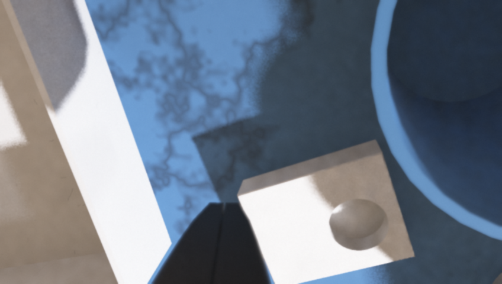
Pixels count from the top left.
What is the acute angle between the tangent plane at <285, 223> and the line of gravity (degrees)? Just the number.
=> 90
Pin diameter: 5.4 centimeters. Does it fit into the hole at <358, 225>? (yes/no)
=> No.
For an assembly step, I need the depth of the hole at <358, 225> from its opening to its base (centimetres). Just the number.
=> 1.0
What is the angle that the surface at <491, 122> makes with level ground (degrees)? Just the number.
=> 81
